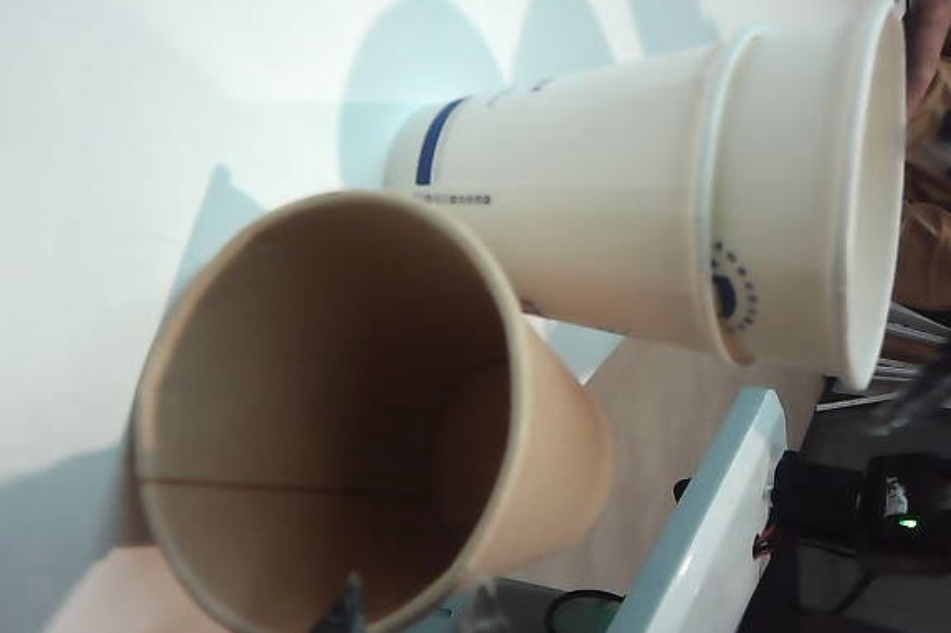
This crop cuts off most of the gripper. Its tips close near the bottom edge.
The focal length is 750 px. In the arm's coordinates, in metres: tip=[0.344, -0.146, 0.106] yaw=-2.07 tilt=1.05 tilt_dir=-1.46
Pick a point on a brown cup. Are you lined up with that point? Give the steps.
Brown cup: pixel (344, 430)
Spot straight below the gripper: (168, 537)
Error right in the image ≈ 0.051 m
Error up in the image ≈ 0.011 m
Image right, in the arm's axes = (cos(yaw), sin(yaw)) = (cos(-2.07), sin(-2.07)) = (-0.479, -0.878)
Image up, in the arm's axes = (-sin(yaw), cos(yaw)) = (0.878, -0.479)
Move = error right · image right + error up · image up = 0.051 · (-0.479, -0.878) + 0.011 · (0.878, -0.479) = (-0.015, -0.050) m
New position = tip + move = (0.344, -0.146) + (-0.015, -0.050) = (0.329, -0.196) m
Length of the move = √((-0.015)² + (-0.050)²) = 0.052 m
Lined up (within 0.02 m)? 0.052 ≥ 0.02, so no
